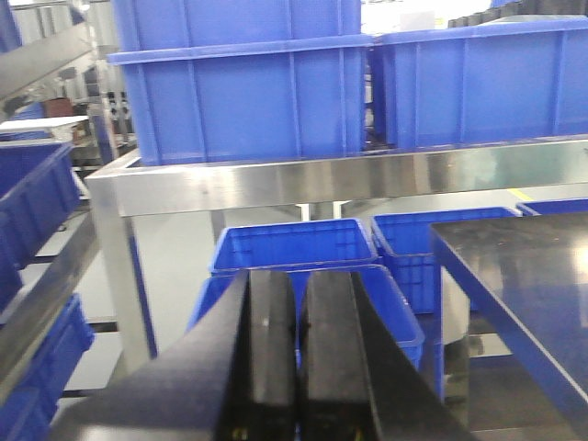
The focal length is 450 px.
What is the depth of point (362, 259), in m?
1.093
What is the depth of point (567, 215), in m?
0.626
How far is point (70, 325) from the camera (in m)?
1.261
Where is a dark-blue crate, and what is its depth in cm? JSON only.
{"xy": [319, 243], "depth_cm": 143.0}
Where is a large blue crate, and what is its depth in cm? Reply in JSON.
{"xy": [401, 236], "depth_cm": 142.2}
